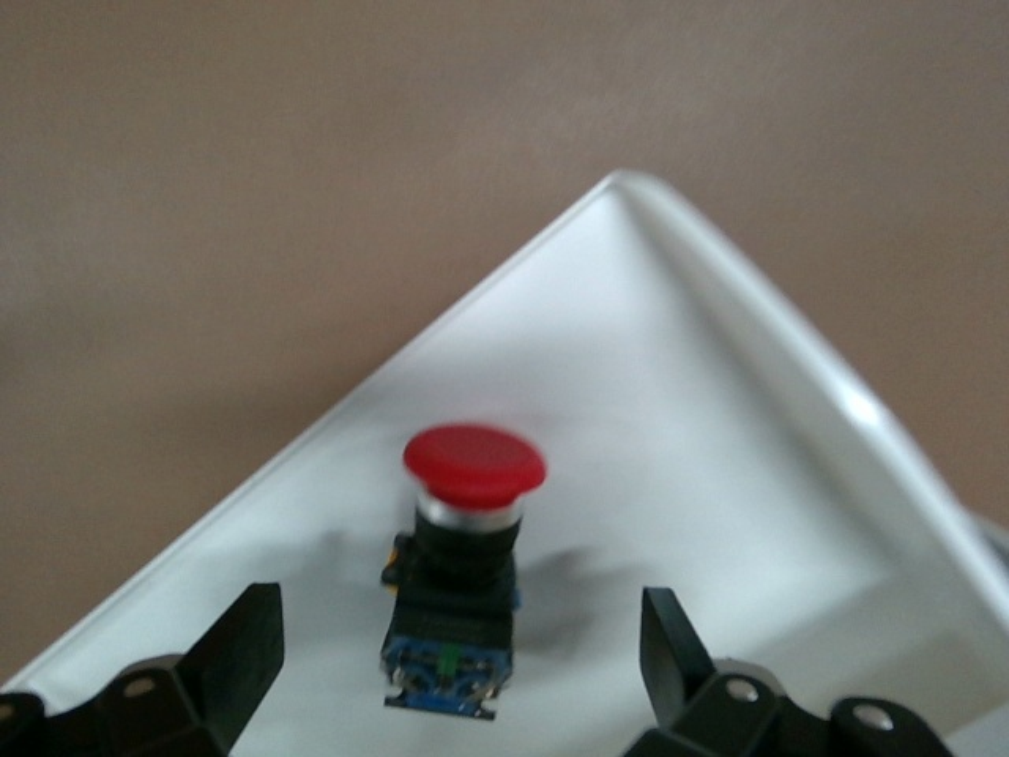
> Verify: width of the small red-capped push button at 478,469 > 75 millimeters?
no
